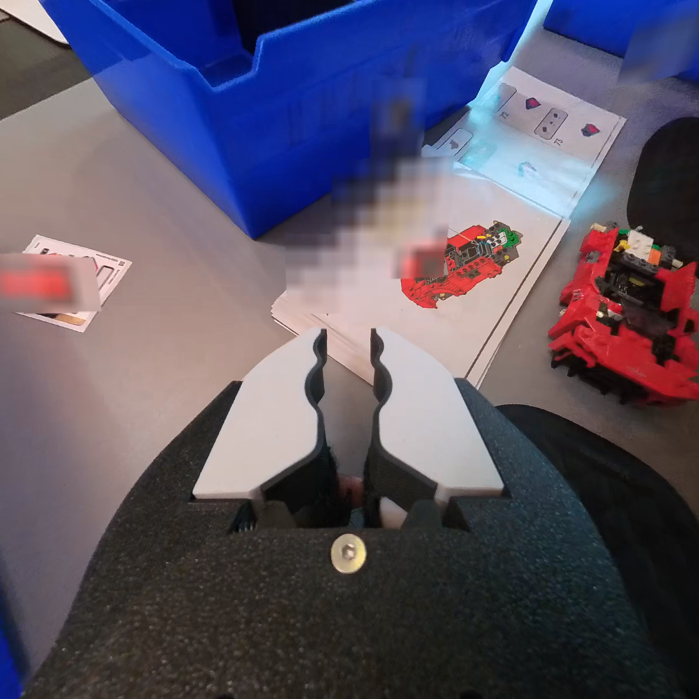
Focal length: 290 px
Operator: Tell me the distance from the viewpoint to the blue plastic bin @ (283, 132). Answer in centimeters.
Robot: Looks like 15.4 cm.
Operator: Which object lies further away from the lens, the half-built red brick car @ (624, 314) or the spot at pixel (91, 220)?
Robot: Looks like the spot at pixel (91, 220).
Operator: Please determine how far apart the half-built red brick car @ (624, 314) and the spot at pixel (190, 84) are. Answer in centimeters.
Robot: Around 23.6 cm, point to point.
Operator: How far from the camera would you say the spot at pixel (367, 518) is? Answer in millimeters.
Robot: It's 143 mm away.
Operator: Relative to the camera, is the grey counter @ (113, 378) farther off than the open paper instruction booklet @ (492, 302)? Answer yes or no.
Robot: No.
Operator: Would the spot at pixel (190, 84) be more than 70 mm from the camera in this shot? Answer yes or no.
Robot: Yes.
